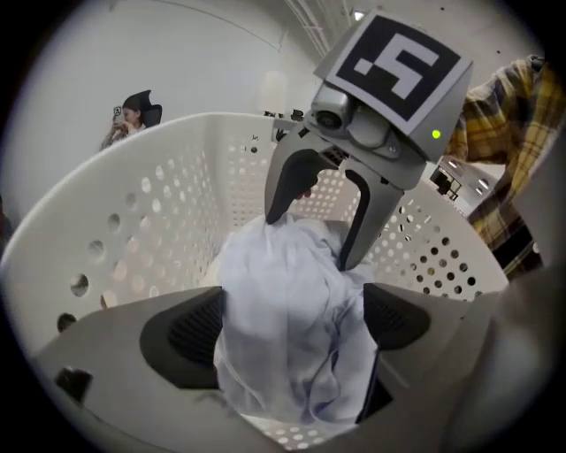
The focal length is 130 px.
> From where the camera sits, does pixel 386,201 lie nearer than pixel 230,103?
yes
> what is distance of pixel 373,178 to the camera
9.9 centimeters
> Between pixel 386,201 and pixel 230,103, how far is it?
222.6 centimeters
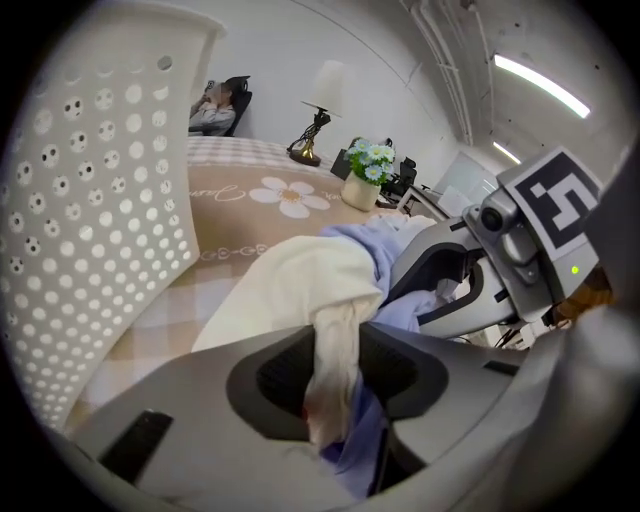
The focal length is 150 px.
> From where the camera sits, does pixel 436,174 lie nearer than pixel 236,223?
no
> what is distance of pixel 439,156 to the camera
328.1 centimeters
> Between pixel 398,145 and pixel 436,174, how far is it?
265.0 centimeters
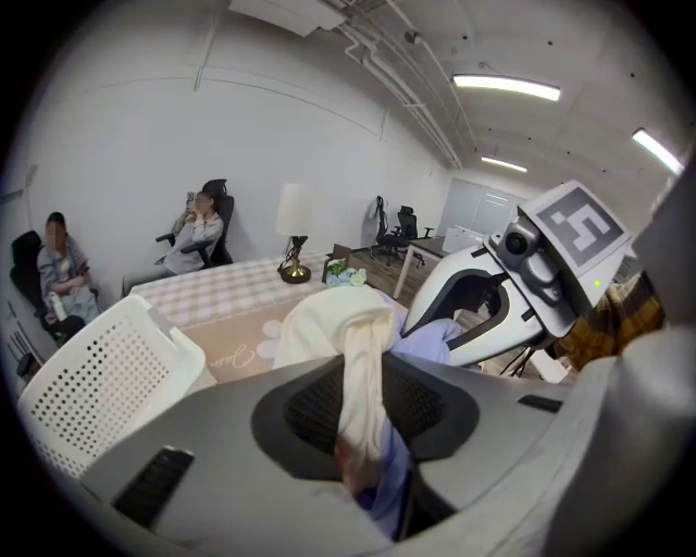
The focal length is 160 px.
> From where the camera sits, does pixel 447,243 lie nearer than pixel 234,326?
no
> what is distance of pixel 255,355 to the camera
31.9 centimeters
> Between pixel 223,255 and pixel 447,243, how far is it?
205.8 centimeters
